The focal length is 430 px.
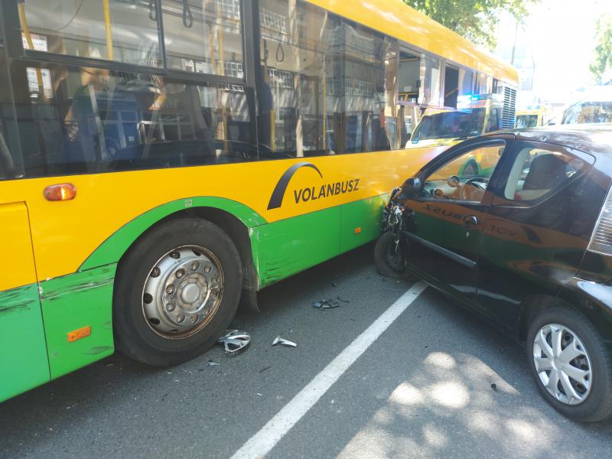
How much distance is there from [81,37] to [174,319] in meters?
1.91

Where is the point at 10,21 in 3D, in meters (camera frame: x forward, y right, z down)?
(2.14, -1.47, -1.04)

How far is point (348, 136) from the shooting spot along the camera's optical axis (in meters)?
4.79

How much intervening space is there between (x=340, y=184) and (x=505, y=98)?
7592 millimetres

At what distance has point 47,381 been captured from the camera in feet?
8.04

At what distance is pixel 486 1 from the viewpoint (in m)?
17.2

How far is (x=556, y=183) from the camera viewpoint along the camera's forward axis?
2936 mm

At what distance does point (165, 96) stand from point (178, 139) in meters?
0.30

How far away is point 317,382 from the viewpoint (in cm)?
310

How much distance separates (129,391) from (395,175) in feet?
13.9

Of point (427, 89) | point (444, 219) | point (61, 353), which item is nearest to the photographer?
point (61, 353)

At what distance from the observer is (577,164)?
283cm

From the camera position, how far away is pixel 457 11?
16484 millimetres

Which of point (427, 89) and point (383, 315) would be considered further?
point (427, 89)

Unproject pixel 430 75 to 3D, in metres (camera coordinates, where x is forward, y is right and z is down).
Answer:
(6.37, 1.84, -2.29)

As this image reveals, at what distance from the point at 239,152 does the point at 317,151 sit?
1112 mm

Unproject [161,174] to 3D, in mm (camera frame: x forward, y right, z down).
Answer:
(2883, -973, -367)

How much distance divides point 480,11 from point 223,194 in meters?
18.4

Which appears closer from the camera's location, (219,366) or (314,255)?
(219,366)

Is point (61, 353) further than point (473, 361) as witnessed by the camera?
No

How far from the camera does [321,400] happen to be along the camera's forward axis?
289 cm

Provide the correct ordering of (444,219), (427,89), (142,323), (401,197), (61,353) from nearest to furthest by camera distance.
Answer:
(61,353) < (142,323) < (444,219) < (401,197) < (427,89)

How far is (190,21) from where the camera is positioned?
3018mm
